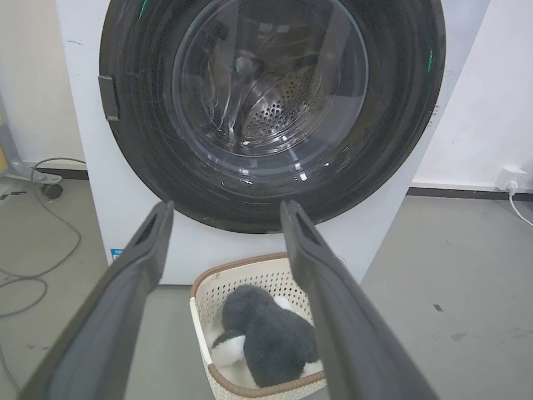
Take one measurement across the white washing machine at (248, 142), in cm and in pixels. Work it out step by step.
Real size ~ 59.8 cm
Opposite edges: (83, 142), (428, 142)
Apparent size = 428 - 83 = 345 px
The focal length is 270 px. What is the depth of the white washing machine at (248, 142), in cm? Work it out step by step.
Depth = focal length * real size / apparent size = 270 * 59.8 / 345 = 46.8 cm
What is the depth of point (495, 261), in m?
0.84
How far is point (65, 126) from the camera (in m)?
0.95
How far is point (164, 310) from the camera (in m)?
0.62
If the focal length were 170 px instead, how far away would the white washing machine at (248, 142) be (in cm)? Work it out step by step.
Depth = focal length * real size / apparent size = 170 * 59.8 / 345 = 29.5 cm
